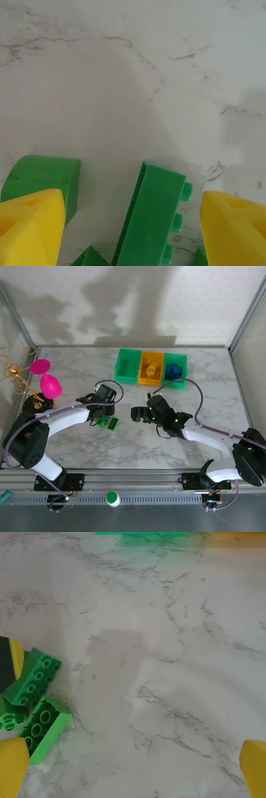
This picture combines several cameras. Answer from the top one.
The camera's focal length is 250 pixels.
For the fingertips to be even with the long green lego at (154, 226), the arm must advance 1.0 centimetres.
